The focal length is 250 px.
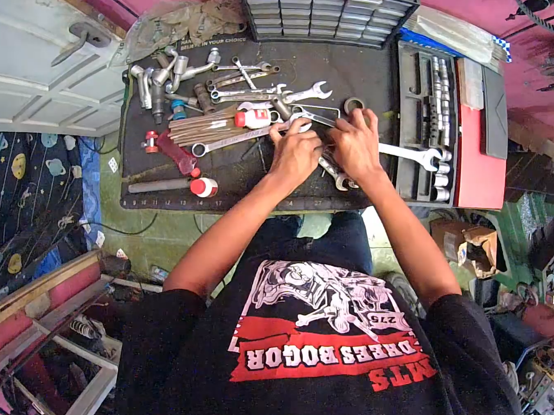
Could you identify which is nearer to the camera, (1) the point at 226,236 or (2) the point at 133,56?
(1) the point at 226,236

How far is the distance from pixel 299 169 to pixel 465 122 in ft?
1.39

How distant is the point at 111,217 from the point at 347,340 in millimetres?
1616

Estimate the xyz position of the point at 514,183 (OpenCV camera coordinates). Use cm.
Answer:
(105.2, -11.8, 75.4)

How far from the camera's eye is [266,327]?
0.724 ft

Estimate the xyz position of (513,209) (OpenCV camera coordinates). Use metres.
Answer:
(1.012, 0.002, 0.736)

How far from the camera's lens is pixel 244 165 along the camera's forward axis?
0.54m

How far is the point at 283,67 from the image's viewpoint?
1.615 ft

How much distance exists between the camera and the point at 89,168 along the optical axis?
50.39 inches

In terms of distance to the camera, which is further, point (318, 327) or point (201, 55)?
point (201, 55)

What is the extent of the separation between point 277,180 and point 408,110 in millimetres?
330

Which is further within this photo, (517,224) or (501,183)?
(517,224)

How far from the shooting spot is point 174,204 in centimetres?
54.1

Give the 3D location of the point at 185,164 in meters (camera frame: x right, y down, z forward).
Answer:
(-0.198, -0.093, 0.516)

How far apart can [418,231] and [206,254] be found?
327mm

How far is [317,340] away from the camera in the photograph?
0.670 feet

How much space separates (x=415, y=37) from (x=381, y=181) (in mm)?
369

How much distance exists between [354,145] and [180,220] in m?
1.14

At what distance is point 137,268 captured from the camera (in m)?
1.37

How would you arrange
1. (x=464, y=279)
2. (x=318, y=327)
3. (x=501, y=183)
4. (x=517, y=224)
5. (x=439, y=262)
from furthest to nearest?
(x=464, y=279) > (x=517, y=224) > (x=501, y=183) > (x=439, y=262) > (x=318, y=327)

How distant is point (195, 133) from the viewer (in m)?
0.50

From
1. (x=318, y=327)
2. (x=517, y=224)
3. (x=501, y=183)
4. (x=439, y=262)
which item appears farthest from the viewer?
(x=517, y=224)

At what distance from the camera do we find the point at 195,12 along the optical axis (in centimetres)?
44.3
